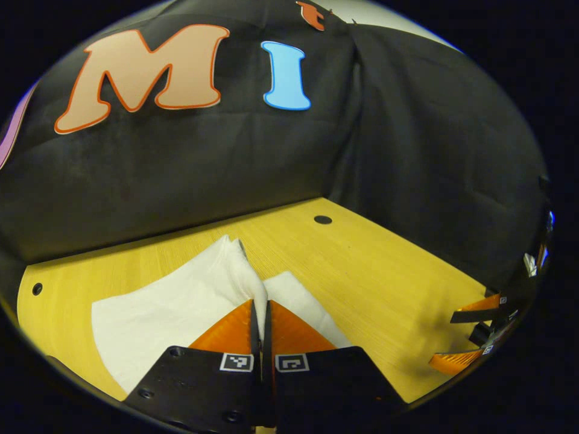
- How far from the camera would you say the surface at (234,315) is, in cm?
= 10.8
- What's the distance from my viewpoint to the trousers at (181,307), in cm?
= 20.2
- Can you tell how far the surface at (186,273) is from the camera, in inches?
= 9.6
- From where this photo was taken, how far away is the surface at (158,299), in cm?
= 20.6
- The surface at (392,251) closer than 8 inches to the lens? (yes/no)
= No
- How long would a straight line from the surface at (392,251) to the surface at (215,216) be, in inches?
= 17.6
